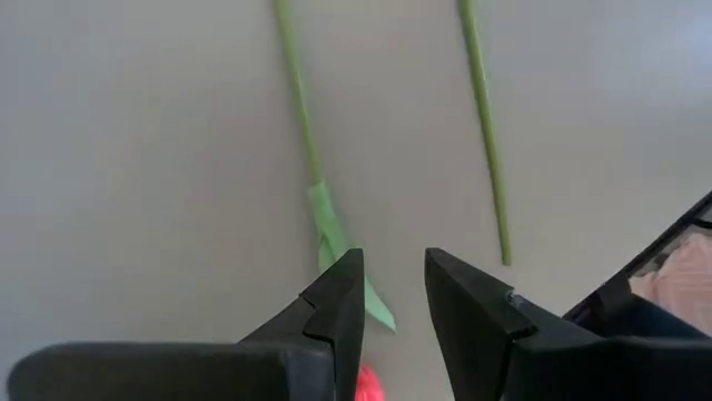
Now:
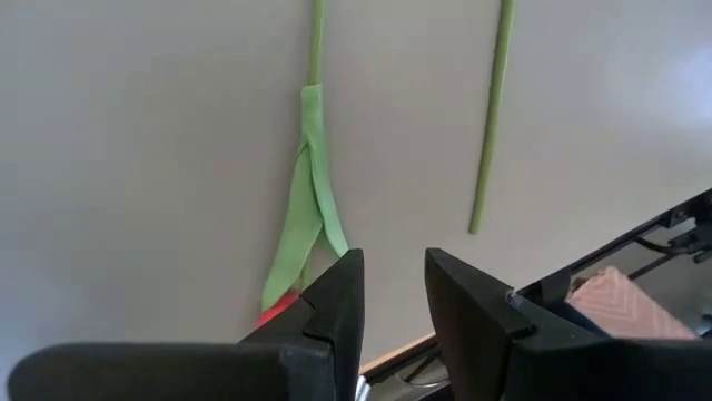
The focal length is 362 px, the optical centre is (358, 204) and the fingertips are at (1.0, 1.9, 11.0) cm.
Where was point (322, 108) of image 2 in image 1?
[329, 199]
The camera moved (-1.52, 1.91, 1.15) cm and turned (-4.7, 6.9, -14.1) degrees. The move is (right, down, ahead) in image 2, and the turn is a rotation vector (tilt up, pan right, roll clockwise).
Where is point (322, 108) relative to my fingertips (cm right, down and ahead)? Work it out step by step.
Same point in image 1: (329, 199)
Lens distortion: small
Without the rotation = (329, 199) rotated by (4.7, -6.9, 14.1) degrees = (290, 157)
Shift in y = 157 − 108 = 49 px
Pixels from centre = 157 − 204 = -47 px
Depth = (focal length × move down − pixels from centre × move ahead) ÷ shift = (362 × 1.91 − (-47) × 1.15) ÷ 49 = (691.42 − (-54.05)) ÷ 49 = 745.47 ÷ 49 = 15.2 cm
Right of the camera = (x − centre x) × depth ÷ focal length = (322 − 358) × 15.2 ÷ 362 = -1.5 cm
Down from the camera = (y − centre y) × depth ÷ focal length = (108 − 204) × 15.2 ÷ 362 = -4.0 cm
Offset = (right, down, depth) − fingertips = (-1.5, -4.0, 15.2) − (1.0, 1.9, 11.0) = (-2.5, -5.9, 4.2) cm
If I closed now, would that point be between the fingertips? no
